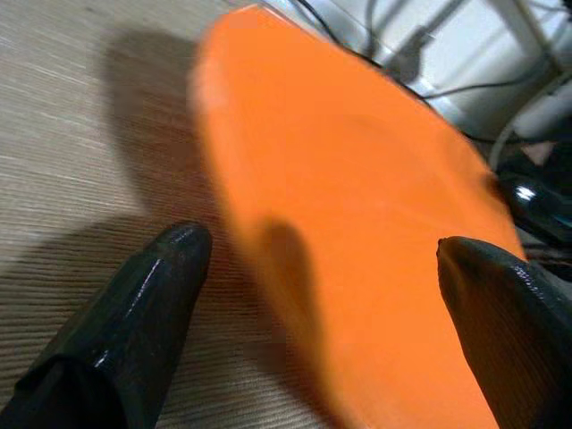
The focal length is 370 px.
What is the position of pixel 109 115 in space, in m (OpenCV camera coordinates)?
(-0.063, -0.036, 0.127)

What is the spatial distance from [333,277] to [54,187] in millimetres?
86

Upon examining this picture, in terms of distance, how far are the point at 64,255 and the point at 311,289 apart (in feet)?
0.22

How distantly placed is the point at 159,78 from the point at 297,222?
3.69 inches

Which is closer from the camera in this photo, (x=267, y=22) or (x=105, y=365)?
(x=105, y=365)

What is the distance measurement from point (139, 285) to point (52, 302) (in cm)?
3.3

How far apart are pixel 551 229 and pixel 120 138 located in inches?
10.99

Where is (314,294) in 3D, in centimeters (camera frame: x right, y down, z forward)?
(0.8, 2.3, 10.7)

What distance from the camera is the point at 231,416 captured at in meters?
0.09

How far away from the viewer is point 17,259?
8.4cm

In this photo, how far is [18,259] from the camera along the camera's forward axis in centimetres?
8.4

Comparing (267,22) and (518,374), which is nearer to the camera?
(518,374)

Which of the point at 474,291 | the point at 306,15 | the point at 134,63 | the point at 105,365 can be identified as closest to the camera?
the point at 105,365

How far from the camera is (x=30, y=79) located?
114mm

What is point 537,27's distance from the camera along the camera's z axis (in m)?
0.53

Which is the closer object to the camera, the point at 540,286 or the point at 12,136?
the point at 540,286

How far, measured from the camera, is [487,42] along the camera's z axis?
1.819 ft

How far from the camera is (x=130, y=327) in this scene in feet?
0.20

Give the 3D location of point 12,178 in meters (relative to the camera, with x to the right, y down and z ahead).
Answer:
(-0.072, -0.010, 0.093)

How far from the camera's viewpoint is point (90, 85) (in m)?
0.13

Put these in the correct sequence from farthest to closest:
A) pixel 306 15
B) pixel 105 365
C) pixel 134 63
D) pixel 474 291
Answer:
pixel 306 15, pixel 134 63, pixel 474 291, pixel 105 365

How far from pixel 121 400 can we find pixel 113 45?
14.5cm

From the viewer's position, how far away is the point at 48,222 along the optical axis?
0.09m
